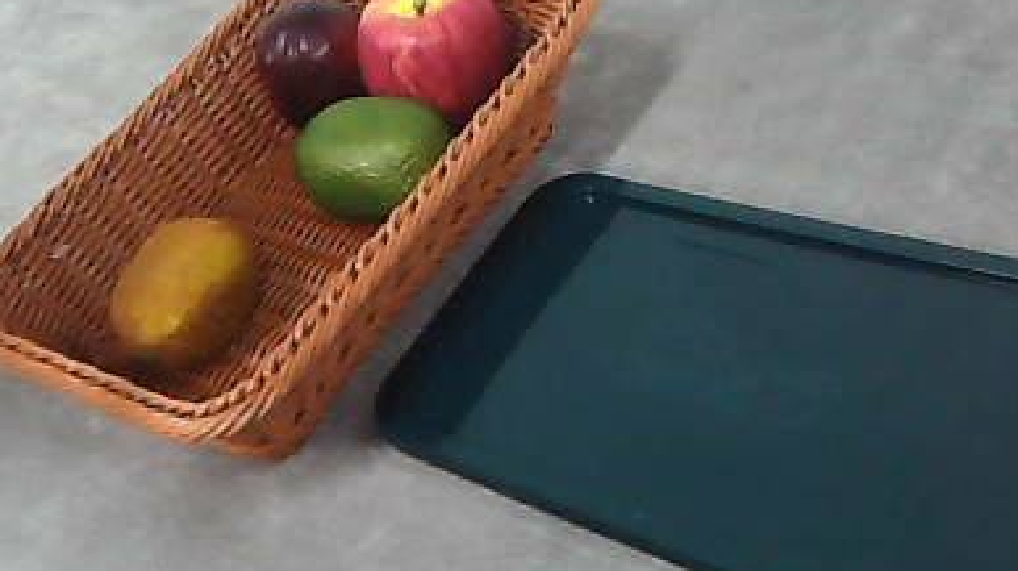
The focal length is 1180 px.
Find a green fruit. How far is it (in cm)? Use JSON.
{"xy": [366, 151], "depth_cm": 51.2}
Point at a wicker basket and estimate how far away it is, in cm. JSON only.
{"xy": [203, 146], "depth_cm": 59.5}
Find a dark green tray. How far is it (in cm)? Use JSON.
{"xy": [916, 440], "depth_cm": 40.5}
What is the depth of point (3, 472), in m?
0.544
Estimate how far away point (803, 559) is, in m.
0.391
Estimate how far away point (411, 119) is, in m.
0.514
